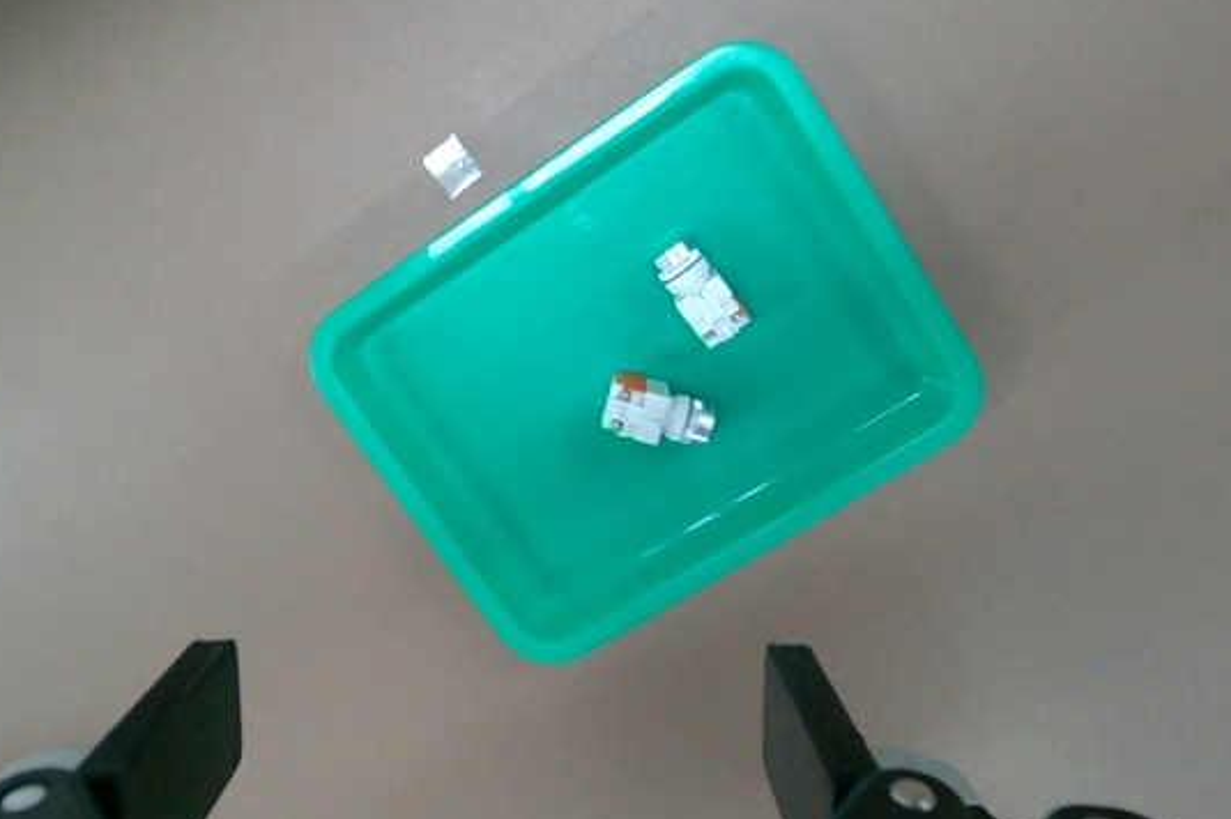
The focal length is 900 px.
Prompt: Width of the green tray at pixel [465, 369] please. Reply in plain English.
Response: In reality, the green tray at pixel [465, 369] is 327mm wide.

Prompt: So how far away from us is the green tray at pixel [465, 369] in this picture? Reply in plain English.
Response: The green tray at pixel [465, 369] is at a depth of 555mm.

